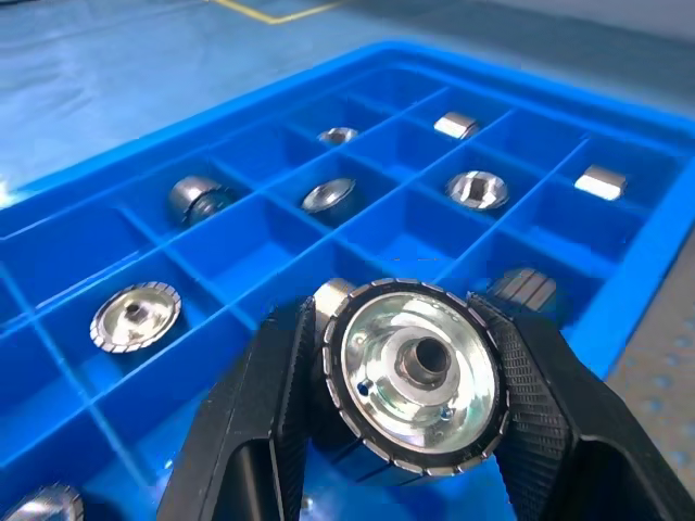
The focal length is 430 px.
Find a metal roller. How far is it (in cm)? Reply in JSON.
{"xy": [411, 406], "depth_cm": 7.4}
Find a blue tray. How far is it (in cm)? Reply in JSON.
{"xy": [95, 423], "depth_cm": 14.2}
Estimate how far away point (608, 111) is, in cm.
23.9
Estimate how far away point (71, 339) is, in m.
0.18
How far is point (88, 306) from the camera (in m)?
0.18
